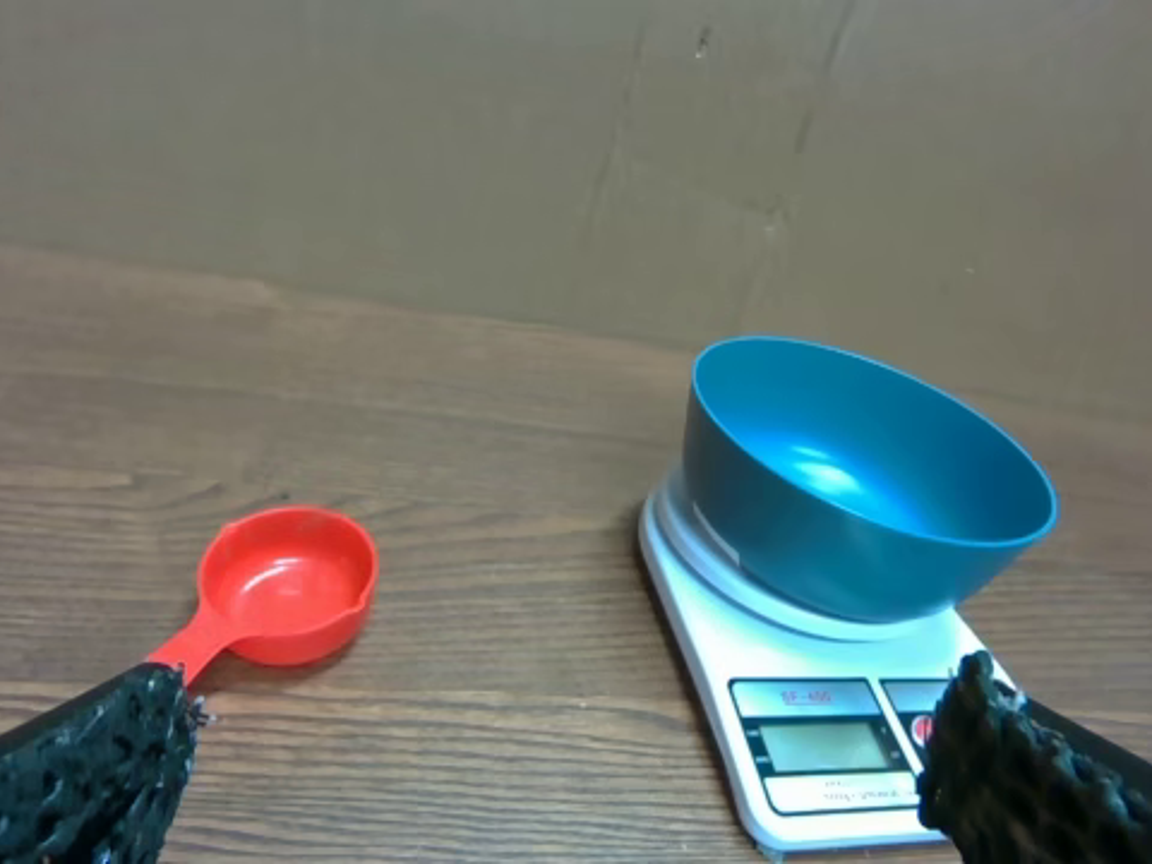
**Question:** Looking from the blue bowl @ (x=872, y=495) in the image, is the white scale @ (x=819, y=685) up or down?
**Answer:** down

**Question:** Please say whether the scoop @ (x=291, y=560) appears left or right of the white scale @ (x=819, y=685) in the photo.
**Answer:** left

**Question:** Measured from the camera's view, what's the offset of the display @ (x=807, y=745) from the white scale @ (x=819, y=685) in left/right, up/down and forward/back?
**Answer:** left: 1.2 cm / down: 1.5 cm / back: 2.4 cm

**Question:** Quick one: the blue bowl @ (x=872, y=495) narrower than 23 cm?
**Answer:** yes

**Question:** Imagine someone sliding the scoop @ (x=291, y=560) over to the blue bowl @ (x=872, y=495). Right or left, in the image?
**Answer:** right

